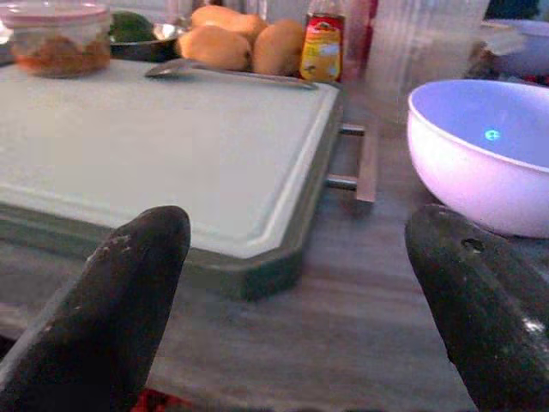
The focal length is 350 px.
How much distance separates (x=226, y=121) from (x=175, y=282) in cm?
19.9

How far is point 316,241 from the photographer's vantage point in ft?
0.617

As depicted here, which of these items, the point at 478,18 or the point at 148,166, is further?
the point at 478,18

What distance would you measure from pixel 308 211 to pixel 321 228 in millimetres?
23

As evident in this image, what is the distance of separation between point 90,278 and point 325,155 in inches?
7.33

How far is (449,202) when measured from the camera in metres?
0.189

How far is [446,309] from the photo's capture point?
0.076 m

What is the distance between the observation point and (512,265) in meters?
0.064

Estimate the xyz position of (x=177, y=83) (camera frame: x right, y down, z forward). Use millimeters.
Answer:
(-101, -122, 340)

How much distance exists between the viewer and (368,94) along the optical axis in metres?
0.353

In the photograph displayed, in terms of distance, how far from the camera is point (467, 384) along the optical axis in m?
0.070

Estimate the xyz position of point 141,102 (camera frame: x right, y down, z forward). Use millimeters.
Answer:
(-118, -89, 294)

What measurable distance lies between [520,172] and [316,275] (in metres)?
0.101

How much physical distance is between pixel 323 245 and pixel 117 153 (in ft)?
0.468

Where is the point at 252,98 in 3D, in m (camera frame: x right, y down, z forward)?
(-0.024, -0.099, 0.315)

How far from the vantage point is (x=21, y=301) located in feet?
0.492

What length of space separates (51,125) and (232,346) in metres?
0.219

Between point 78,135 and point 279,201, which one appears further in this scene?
point 78,135

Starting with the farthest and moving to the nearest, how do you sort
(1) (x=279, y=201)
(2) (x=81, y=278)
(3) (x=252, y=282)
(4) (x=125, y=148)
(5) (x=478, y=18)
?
(5) (x=478, y=18), (4) (x=125, y=148), (1) (x=279, y=201), (3) (x=252, y=282), (2) (x=81, y=278)

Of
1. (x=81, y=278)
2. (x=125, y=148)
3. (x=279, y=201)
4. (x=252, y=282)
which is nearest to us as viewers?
(x=81, y=278)

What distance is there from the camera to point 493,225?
17.9cm

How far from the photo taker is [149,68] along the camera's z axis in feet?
1.234
